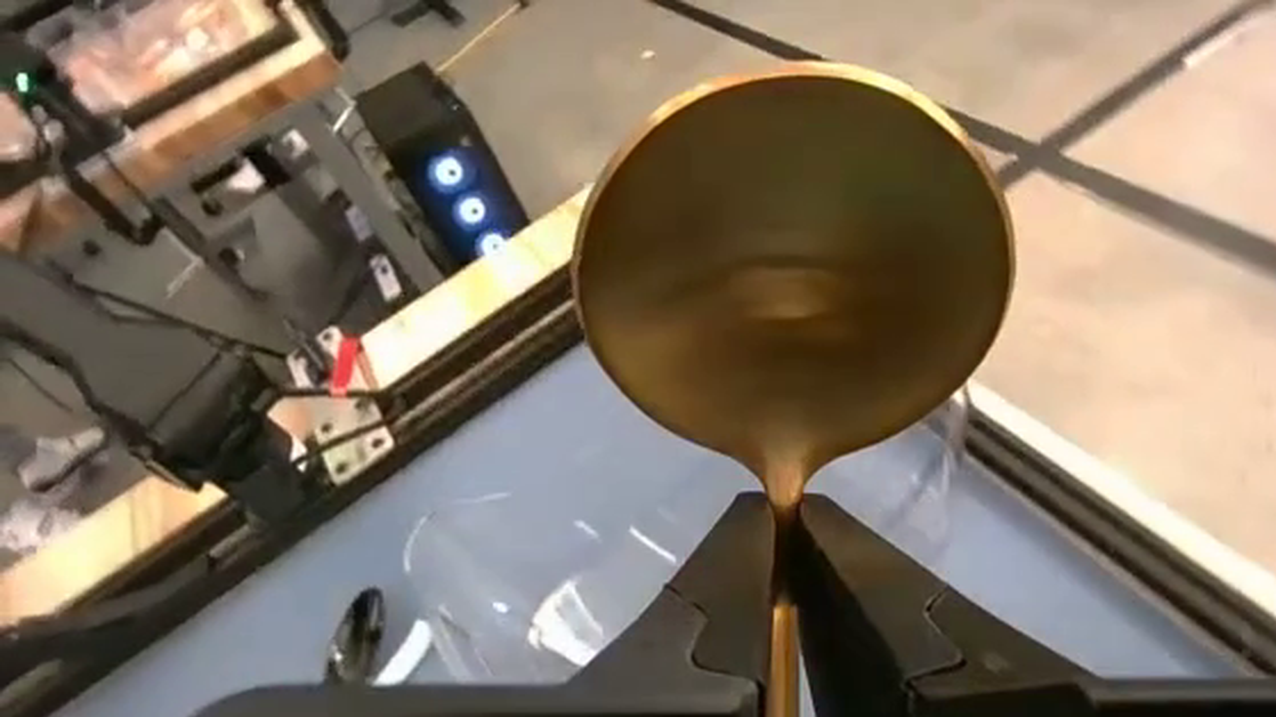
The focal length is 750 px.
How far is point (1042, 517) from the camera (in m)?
0.396
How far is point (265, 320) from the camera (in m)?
2.118
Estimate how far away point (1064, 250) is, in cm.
162.1
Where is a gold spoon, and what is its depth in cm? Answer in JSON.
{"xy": [793, 252], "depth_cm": 10.9}
